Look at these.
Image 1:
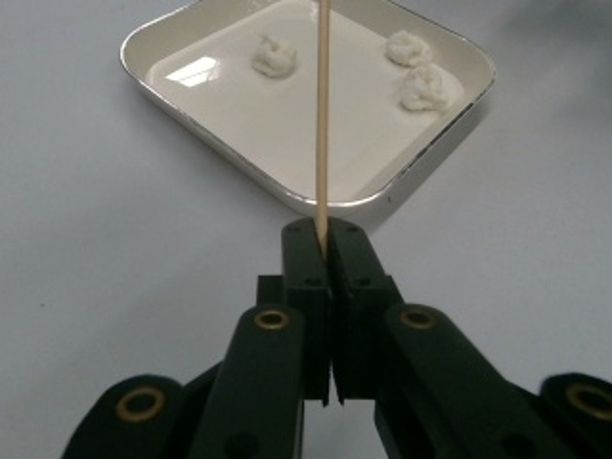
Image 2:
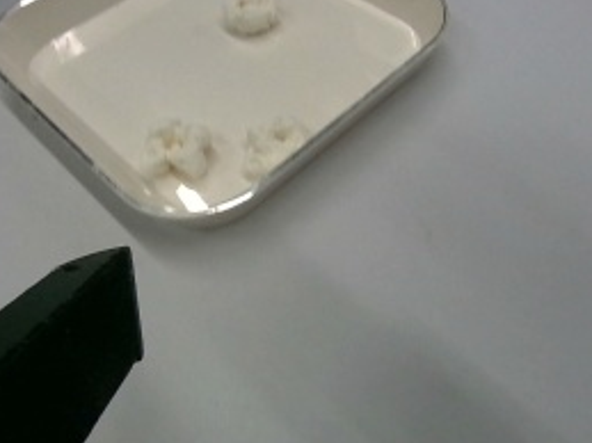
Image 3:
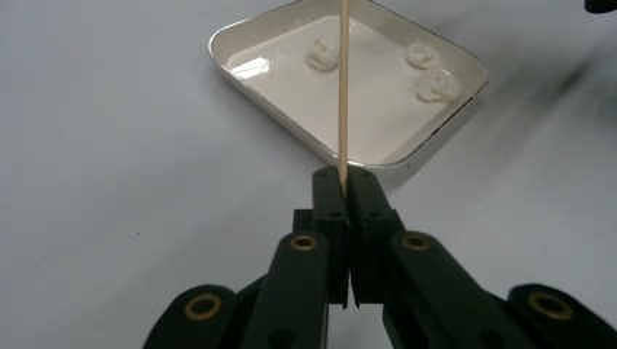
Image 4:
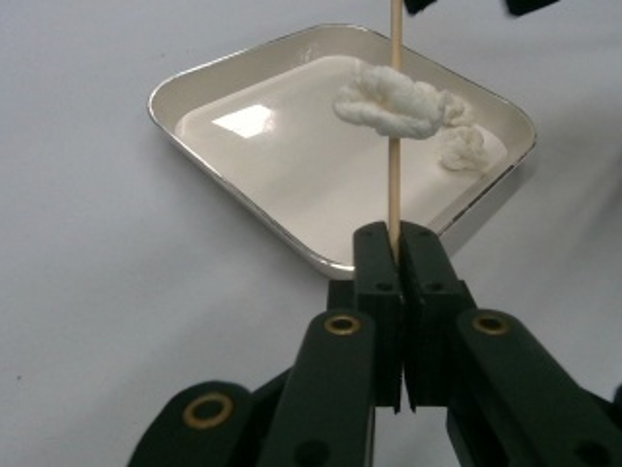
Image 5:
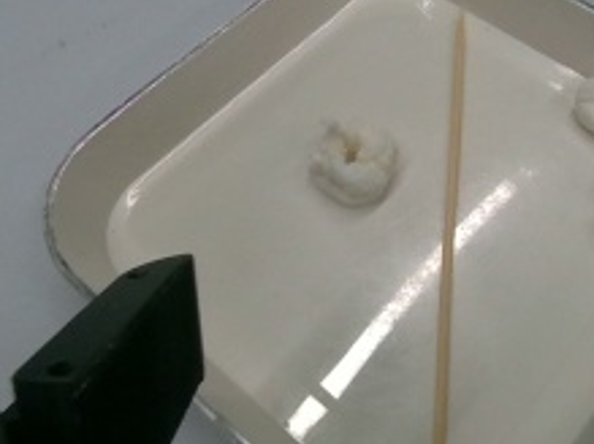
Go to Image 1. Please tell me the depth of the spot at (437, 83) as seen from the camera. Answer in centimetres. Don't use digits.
Twenty-two centimetres
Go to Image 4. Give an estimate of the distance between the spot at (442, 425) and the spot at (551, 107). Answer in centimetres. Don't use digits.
Twenty-two centimetres
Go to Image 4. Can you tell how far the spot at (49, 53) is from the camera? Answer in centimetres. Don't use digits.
Twenty-six centimetres
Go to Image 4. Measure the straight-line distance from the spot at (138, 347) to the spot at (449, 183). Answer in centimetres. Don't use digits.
Fifteen centimetres
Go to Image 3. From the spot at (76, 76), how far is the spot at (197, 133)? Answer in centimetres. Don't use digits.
Nine centimetres
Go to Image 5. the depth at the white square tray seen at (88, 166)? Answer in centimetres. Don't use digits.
Sixteen centimetres
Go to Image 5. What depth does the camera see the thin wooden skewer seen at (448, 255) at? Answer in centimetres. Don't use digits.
Fifteen centimetres
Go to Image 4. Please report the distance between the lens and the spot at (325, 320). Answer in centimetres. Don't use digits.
Seven centimetres
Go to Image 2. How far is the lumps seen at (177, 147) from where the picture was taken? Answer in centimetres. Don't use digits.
Eighteen centimetres
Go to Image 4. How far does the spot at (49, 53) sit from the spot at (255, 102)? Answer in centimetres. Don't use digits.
Thirteen centimetres
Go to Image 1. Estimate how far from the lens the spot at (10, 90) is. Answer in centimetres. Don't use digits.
Twenty centimetres
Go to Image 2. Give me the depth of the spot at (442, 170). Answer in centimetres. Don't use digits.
Eighteen centimetres
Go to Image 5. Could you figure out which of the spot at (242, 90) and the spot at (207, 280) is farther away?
The spot at (242, 90)
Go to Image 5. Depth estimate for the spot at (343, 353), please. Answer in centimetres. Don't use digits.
Fourteen centimetres
